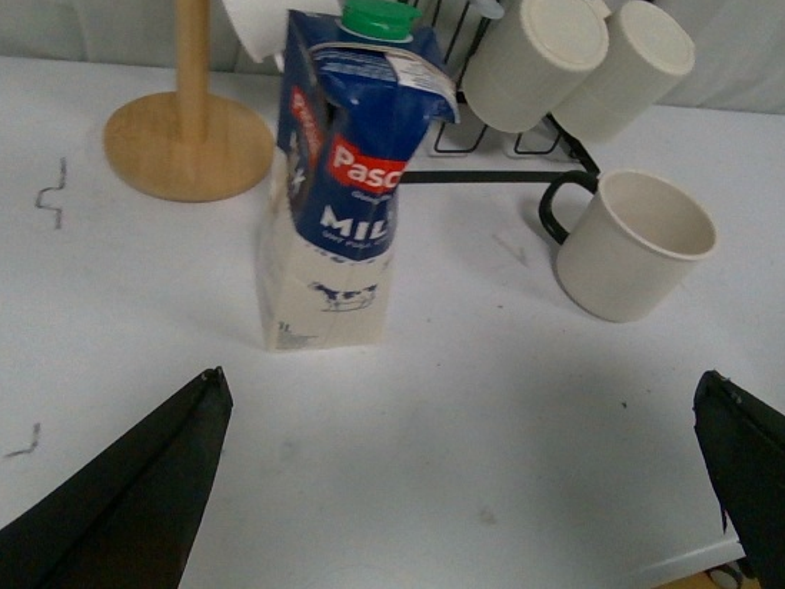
**Question:** Jaw opening for the cup at <619, 263>? (in inches) Answer in JSON.
**Answer:** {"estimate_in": 4}

**Question:** Estimate the camera's range to the cup at <619, 263>. (in inches) Answer in JSON.
**Answer:** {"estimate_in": 15}

**Question:** What's the range from the camera to the white mug at <549, 42>? (in inches) Answer in JSON.
**Answer:** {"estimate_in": 16}

